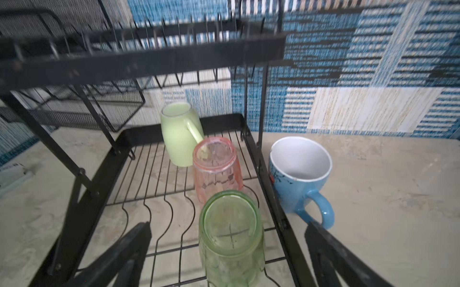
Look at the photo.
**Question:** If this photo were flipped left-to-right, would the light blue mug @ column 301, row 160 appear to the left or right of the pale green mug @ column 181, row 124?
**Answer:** Left

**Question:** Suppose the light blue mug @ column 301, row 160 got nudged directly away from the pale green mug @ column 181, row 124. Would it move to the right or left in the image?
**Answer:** Right

